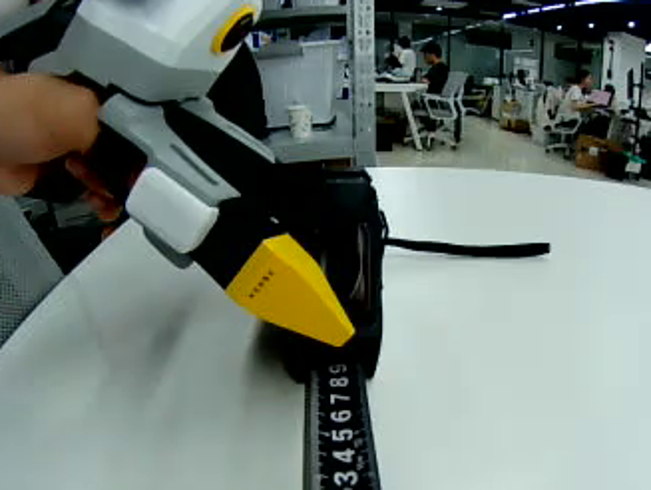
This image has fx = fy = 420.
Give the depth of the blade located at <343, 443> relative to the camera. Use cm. Around 13.9 cm
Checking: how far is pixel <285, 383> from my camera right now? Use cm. Around 19.1 cm
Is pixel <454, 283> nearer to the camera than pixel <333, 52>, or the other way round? Pixel <454, 283>
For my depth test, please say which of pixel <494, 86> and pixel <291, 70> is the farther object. Pixel <494, 86>
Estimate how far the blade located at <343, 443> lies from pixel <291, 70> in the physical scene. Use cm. Around 113.3 cm
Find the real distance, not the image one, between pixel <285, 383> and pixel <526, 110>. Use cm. Around 598.6 cm
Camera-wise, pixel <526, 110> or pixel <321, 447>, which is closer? Pixel <321, 447>
